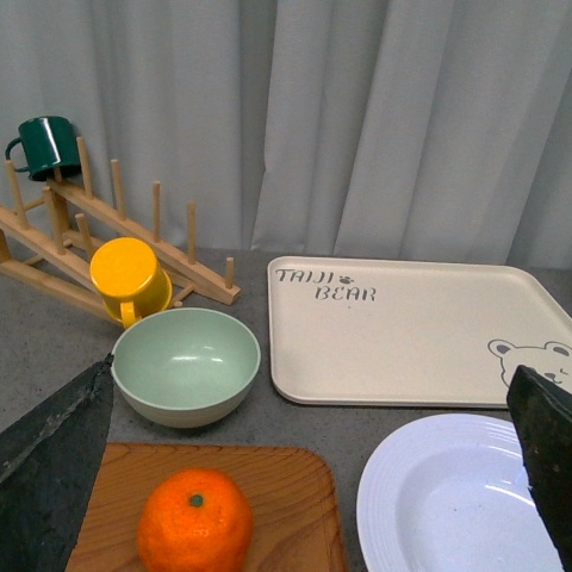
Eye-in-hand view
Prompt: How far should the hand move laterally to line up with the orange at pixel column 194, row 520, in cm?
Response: Left: 5 centimeters

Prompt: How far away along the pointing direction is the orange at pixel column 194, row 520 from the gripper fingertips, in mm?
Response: About 100 millimeters

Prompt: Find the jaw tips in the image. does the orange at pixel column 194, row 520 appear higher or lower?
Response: Lower

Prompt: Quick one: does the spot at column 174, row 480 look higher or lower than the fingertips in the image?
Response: Lower

